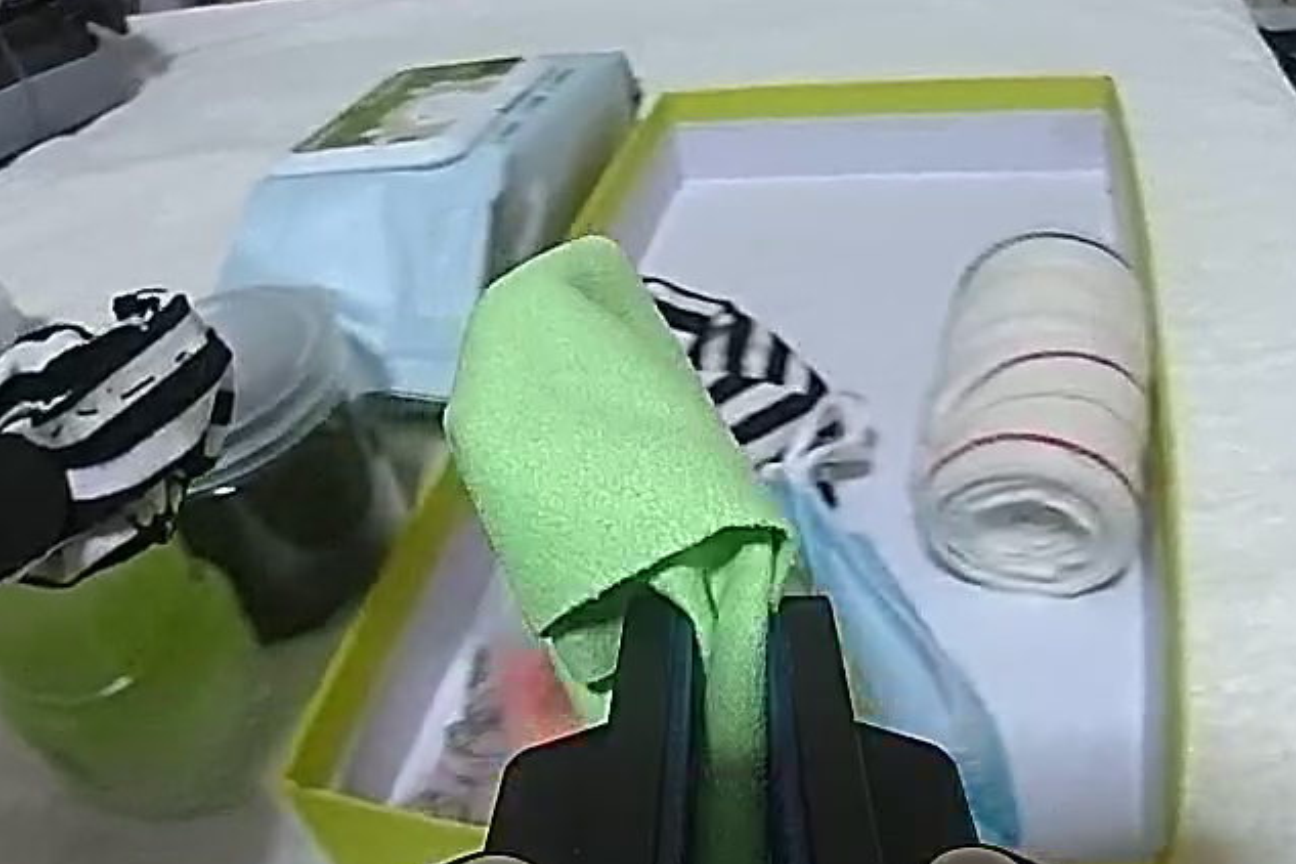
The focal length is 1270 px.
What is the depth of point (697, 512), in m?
0.118
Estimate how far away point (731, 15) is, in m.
0.566
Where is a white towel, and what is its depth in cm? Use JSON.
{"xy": [1030, 457], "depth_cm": 22.8}
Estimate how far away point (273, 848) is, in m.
0.230
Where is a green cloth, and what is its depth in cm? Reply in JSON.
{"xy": [598, 465], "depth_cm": 12.5}
